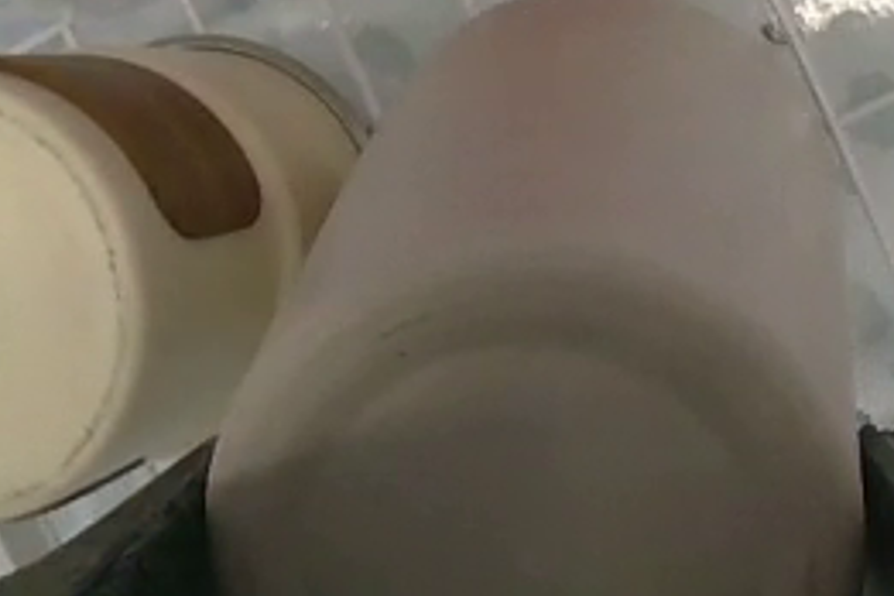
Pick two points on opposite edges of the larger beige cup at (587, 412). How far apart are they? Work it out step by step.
Actual size ~ 5.6 cm
Edge pixels: (223, 430), (850, 400)
Size in pixels = sqrt((850 - 223)**2 + (430 - 400)**2) = 628 px
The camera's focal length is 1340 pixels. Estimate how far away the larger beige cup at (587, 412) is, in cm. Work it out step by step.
Distance = focal length * actual size / size in pixels = 1340 * 5.6 / 628 = 11.9 cm
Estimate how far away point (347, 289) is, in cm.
11.7
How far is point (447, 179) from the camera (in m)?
0.129
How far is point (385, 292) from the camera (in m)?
0.114
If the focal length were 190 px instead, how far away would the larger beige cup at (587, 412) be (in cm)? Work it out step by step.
Distance = focal length * actual size / size in pixels = 190 * 5.6 / 628 = 1.7 cm
